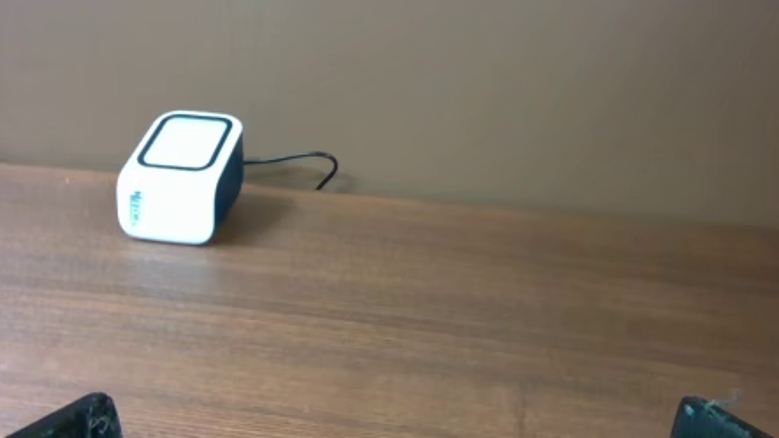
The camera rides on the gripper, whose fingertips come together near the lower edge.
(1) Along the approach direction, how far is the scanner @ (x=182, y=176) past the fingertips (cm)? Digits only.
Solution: 39.1
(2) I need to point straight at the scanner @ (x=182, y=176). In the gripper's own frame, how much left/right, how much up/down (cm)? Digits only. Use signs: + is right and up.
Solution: -18.9, -10.6
